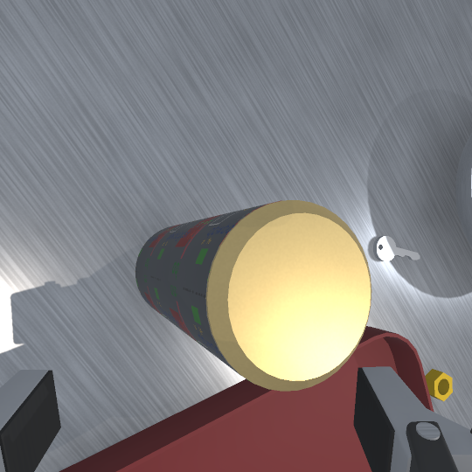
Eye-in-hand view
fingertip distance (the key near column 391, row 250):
9 in.
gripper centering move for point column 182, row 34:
1 in to the left, 5 in up.
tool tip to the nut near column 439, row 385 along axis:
7 in.
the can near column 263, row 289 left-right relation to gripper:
Right.
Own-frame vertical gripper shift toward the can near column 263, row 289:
Up.
